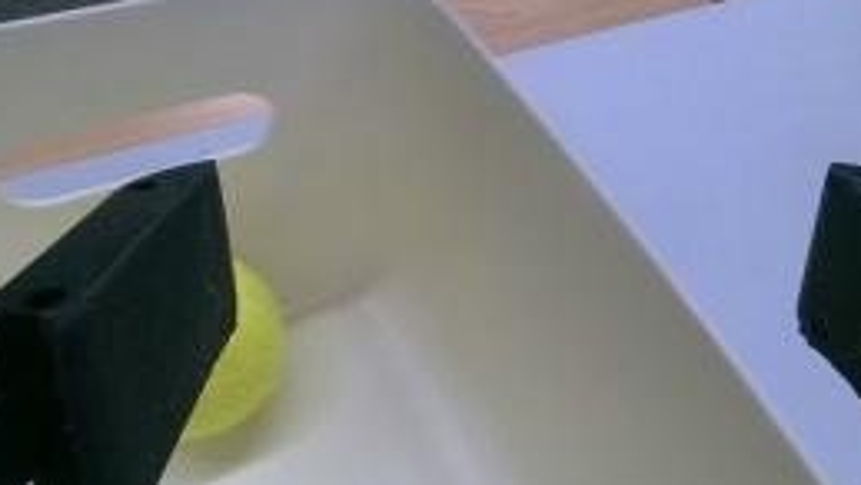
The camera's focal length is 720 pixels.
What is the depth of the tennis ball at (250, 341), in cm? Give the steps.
True size ≈ 5.1 cm
Edges: (223, 431), (267, 288)
Size in pixels = √((267 − 223)² + (431 − 288)²) = 150 px
Distance = focal length × true size / size in pixels = 720 × 5.1 / 150 = 24.5 cm
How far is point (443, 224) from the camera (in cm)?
25.8
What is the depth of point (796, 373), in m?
0.32
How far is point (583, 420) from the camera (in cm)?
21.7
